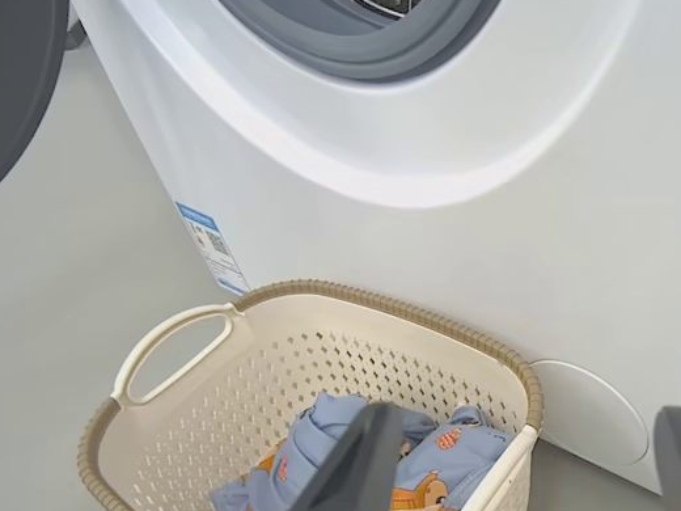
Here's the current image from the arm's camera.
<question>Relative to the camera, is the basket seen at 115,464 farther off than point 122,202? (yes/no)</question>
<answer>No.</answer>
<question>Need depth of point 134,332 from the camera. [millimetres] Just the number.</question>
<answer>764</answer>
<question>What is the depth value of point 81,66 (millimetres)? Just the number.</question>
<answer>1594</answer>
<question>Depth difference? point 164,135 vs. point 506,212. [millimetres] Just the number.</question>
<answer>265</answer>
